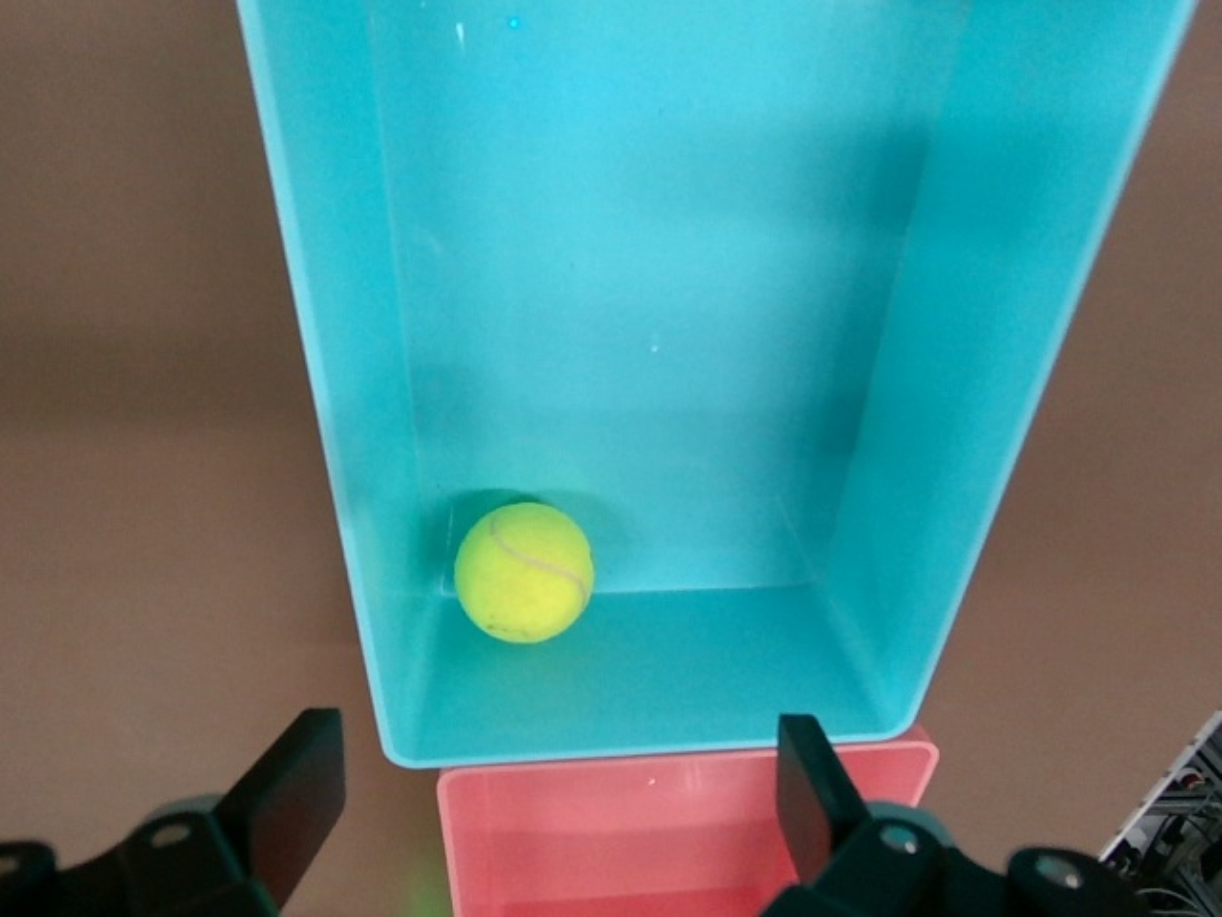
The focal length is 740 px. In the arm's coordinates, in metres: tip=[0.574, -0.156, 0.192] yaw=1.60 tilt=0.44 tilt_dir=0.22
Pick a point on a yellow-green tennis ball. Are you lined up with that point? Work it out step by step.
Yellow-green tennis ball: pixel (524, 568)
Where the gripper would land: (545, 365)
Offset right in the image ≈ -0.015 m
Offset up in the image ≈ -0.071 m
Image right, in the arm's axes = (cos(yaw), sin(yaw)) = (cos(1.60), sin(1.60)) = (-0.029, 1.000)
Image up, in the arm's axes = (-sin(yaw), cos(yaw)) = (-1.000, -0.029)
Move = offset right × image right + offset up × image up = -0.015 × (-0.029, 1.000) + (-0.071) × (-1.000, -0.029) = (0.071, -0.013) m
New position = tip + move = (0.574, -0.156) + (0.071, -0.013) = (0.645, -0.169) m
Length of the move = √(0.071² + (-0.013)²) = 0.072 m
Lined up (within 0.02 m)? 0.072 ≥ 0.02, so no
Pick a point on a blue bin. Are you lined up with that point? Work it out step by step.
Blue bin: pixel (715, 277)
Where the gripper would land: (545, 365)
Offset right in the image ≈ 0.075 m
Offset up in the image ≈ 0.037 m
Image right, in the arm's axes = (cos(yaw), sin(yaw)) = (cos(1.60), sin(1.60)) = (-0.029, 1.000)
Image up, in the arm's axes = (-sin(yaw), cos(yaw)) = (-1.000, -0.029)
Move = offset right × image right + offset up × image up = 0.075 × (-0.029, 1.000) + 0.037 × (-1.000, -0.029) = (-0.039, 0.074) m
New position = tip + move = (0.574, -0.156) + (-0.039, 0.074) = (0.535, -0.082) m
Length of the move = √((-0.039)² + 0.074²) = 0.084 m
Lined up (within 0.02 m)? 0.084 ≥ 0.02, so no
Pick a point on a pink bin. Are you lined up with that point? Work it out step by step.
Pink bin: pixel (659, 835)
Where the gripper would land: (545, 365)
Offset right in the image ≈ 0.061 m
Offset up in the image ≈ -0.372 m
Image right, in the arm's axes = (cos(yaw), sin(yaw)) = (cos(1.60), sin(1.60)) = (-0.029, 1.000)
Image up, in the arm's axes = (-sin(yaw), cos(yaw)) = (-1.000, -0.029)
Move = offset right × image right + offset up × image up = 0.061 × (-0.029, 1.000) + (-0.372) × (-1.000, -0.029) = (0.370, 0.072) m
New position = tip + move = (0.574, -0.156) + (0.370, 0.072) = (0.944, -0.084) m
Length of the move = √(0.370² + 0.072²) = 0.377 m
Lined up (within 0.02 m)? 0.377 ≥ 0.02, so no
